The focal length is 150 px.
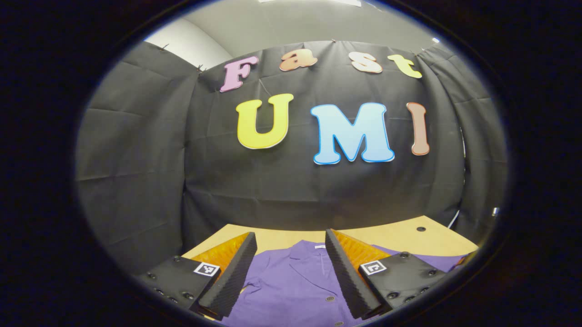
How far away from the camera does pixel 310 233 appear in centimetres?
66.4

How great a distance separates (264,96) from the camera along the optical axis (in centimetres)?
76.0

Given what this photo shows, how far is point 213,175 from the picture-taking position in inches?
32.15

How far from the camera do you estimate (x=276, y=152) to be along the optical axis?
27.80 inches

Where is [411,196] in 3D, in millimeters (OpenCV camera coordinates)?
(692, 190, 600)

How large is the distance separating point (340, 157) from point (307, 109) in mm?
318

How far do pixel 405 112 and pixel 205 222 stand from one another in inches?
60.52

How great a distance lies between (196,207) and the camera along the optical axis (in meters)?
0.87

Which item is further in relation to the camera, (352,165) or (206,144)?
(206,144)

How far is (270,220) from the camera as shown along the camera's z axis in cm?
73.3

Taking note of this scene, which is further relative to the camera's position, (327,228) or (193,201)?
(193,201)

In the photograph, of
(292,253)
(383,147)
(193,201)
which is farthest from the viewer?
(193,201)

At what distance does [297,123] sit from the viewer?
68.4 cm

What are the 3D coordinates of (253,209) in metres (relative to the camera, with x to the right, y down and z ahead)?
(-0.209, 0.266, 0.752)

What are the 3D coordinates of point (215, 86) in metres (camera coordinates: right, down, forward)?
(-0.589, -0.717, 0.862)

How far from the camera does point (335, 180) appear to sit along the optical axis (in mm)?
656

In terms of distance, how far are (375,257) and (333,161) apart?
0.60 m

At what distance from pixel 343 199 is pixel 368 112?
50.8 cm

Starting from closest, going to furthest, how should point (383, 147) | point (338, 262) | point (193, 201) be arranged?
point (338, 262) < point (383, 147) < point (193, 201)

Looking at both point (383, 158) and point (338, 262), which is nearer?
point (338, 262)

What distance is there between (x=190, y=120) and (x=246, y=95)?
20.83 inches

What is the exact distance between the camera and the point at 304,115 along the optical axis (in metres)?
0.68

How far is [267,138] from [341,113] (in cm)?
40.2
